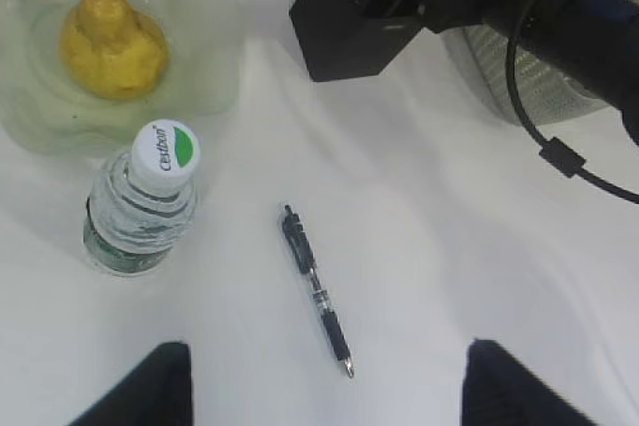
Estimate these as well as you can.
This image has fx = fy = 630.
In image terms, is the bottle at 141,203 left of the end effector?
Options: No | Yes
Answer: Yes
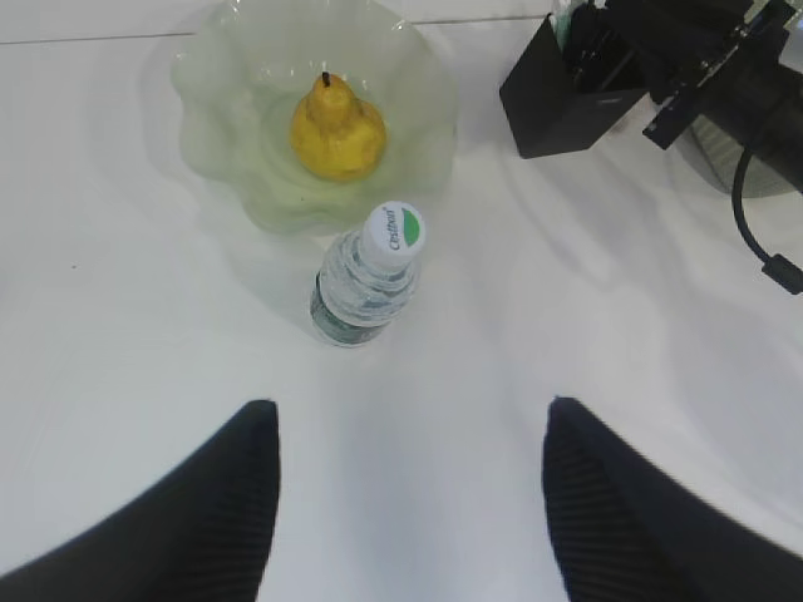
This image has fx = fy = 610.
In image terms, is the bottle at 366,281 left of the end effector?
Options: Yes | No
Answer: Yes
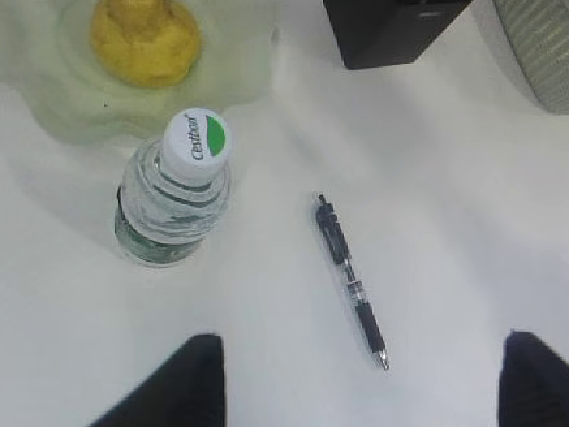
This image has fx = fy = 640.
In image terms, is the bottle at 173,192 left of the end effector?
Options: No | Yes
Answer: Yes
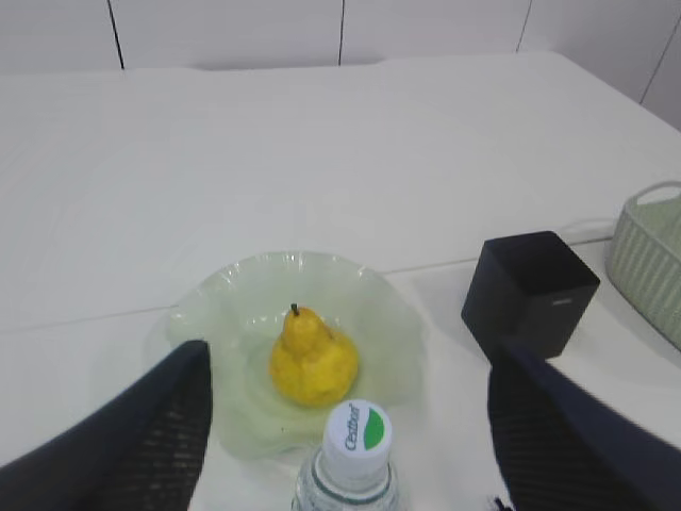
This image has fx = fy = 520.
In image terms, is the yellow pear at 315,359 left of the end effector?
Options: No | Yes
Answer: Yes
